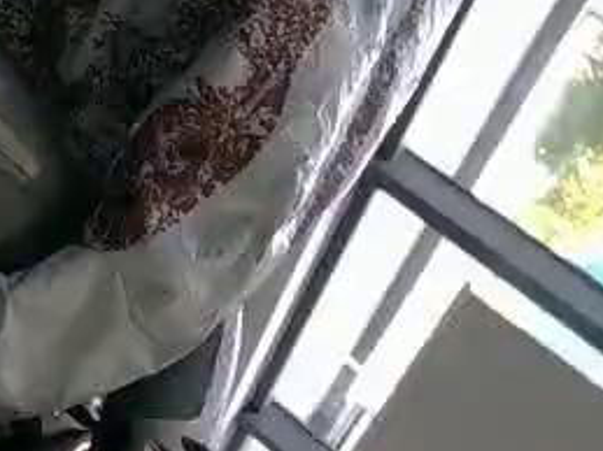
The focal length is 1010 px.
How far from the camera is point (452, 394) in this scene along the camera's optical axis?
9.994 ft

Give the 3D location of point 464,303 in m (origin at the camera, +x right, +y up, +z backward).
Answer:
(0.435, -0.222, -2.913)

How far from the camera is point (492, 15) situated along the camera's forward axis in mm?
2942

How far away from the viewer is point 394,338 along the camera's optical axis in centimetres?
343.4

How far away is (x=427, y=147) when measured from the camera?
319.7cm

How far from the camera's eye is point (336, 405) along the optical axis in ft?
12.169

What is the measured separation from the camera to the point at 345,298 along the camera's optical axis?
349.2 cm

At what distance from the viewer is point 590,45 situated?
2840 millimetres

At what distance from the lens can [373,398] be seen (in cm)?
359.0

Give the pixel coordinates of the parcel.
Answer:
(122,49)
